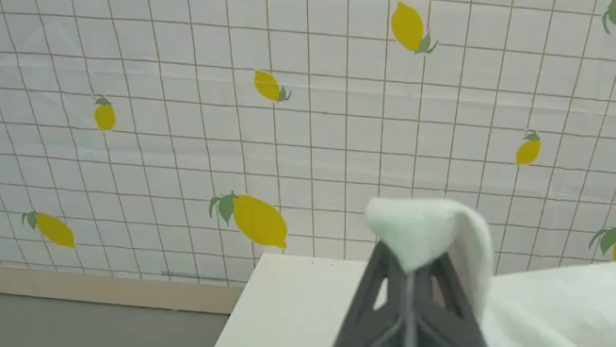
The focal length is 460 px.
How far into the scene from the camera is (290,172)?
0.691m

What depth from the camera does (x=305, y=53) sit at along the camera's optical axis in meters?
0.614

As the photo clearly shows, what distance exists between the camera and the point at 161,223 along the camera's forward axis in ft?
2.552

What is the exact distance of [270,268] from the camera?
73.6cm

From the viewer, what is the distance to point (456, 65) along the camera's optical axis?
580mm

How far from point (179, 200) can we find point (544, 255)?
1.901ft

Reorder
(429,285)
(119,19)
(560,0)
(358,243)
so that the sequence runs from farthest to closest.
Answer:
(358,243) → (119,19) → (560,0) → (429,285)

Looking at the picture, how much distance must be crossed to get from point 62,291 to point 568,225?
0.882 m

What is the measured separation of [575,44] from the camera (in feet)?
1.767

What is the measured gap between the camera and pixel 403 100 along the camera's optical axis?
61.2cm

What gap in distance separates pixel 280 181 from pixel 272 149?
51 millimetres

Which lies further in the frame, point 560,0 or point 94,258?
point 94,258

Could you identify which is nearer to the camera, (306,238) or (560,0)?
(560,0)

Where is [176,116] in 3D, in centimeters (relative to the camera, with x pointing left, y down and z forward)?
(17.9, -7.8, 68.9)

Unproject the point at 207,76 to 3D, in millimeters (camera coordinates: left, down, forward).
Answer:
(130, -128, 655)

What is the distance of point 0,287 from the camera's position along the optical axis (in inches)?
36.10

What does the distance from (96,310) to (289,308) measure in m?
0.428
